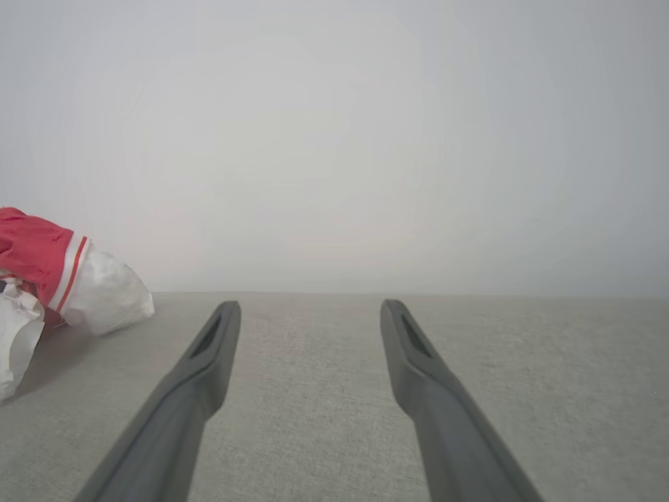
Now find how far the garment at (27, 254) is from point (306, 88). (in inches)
~14.4 in
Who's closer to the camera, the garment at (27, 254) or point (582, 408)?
point (582, 408)
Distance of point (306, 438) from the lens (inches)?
~8.7 in
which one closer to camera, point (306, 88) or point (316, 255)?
point (306, 88)
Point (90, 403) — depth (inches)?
~11.1 in
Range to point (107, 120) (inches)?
~21.0 in
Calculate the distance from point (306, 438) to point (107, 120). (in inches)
~22.9 in
